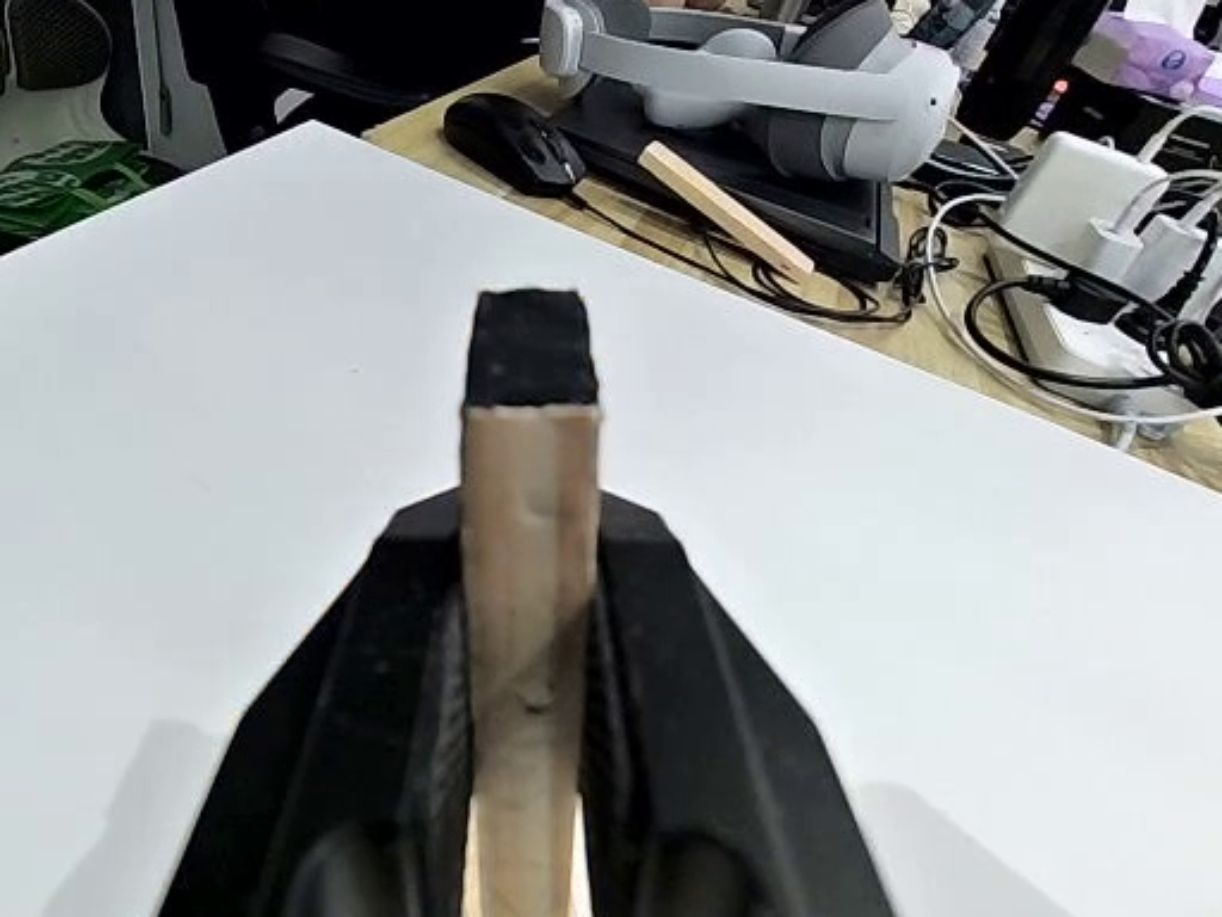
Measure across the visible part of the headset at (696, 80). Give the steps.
Physical size: about 29.3 cm
Edge pixels: (548, 73), (955, 94)
Size in the image = sqrt((955 - 548)^2 + (94 - 73)^2) = 408 px
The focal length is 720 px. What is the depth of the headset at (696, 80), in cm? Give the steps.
Depth = focal length * physical size / size in the image = 720 * 29.3 / 408 = 51.7 cm
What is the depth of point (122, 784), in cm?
17.9
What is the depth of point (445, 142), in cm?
52.9
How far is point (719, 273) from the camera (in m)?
0.48
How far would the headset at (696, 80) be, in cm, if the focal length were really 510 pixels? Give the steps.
Depth = focal length * physical size / size in the image = 510 * 29.3 / 408 = 36.6 cm
